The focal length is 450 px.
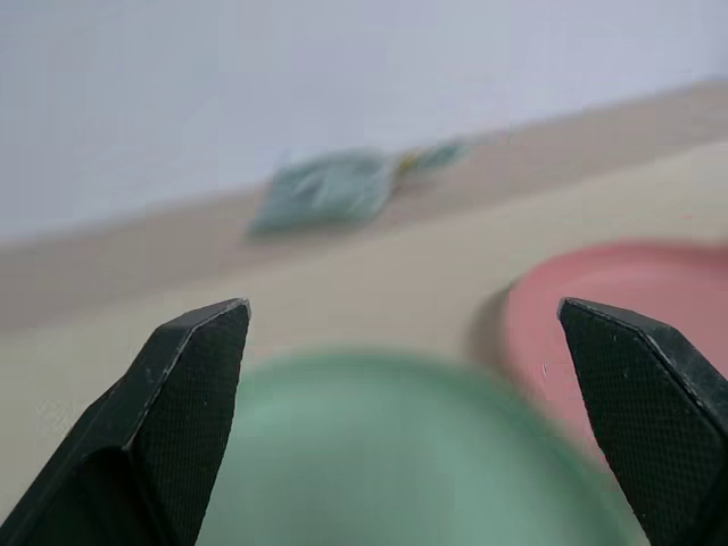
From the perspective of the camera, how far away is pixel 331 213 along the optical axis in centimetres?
40.6

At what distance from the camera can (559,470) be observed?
17.1 cm

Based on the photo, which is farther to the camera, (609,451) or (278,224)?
(278,224)

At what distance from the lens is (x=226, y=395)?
8.7 centimetres

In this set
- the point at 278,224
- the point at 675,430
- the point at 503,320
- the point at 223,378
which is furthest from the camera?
the point at 278,224

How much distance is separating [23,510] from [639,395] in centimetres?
8.8

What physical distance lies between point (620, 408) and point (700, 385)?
17mm

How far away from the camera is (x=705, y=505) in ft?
0.20

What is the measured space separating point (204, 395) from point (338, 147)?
0.47 metres

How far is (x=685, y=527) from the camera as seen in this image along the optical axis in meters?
0.06

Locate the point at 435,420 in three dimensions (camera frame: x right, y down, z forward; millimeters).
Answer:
(32, 66, 202)

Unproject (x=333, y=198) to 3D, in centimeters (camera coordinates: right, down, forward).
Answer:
(-3.0, -7.4, 43.4)

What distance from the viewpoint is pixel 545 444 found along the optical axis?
0.592ft

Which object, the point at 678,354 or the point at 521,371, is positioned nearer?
the point at 678,354

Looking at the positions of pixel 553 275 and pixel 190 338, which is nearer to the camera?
pixel 190 338

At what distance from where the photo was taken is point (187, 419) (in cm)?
6.9

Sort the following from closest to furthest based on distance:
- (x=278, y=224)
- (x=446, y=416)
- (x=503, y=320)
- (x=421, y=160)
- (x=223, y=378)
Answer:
(x=223, y=378) < (x=446, y=416) < (x=503, y=320) < (x=278, y=224) < (x=421, y=160)

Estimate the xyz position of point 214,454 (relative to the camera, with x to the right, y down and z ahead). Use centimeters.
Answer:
(-2.7, 3.2, 7.9)

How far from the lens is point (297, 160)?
50.0 centimetres

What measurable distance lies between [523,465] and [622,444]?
0.11 m

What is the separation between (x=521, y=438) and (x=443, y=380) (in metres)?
0.04

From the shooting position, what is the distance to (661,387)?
0.07m
